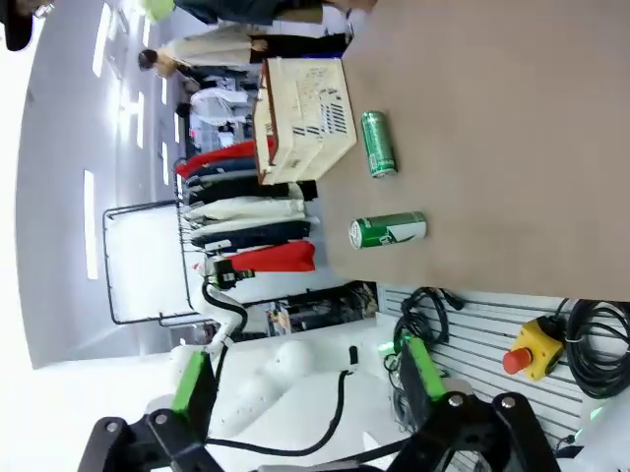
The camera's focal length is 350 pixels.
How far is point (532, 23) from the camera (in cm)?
29.5
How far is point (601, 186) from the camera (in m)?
0.266
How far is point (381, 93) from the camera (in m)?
0.691
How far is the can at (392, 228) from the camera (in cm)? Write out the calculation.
Real size: about 13.7 cm
Edges: (349, 234), (425, 225)
Apparent size = sqrt((425 - 349)^2 + (234 - 225)^2) = 77 px
Distance = focal length * real size / apparent size = 350 * 13.7 / 77 = 62.3 cm
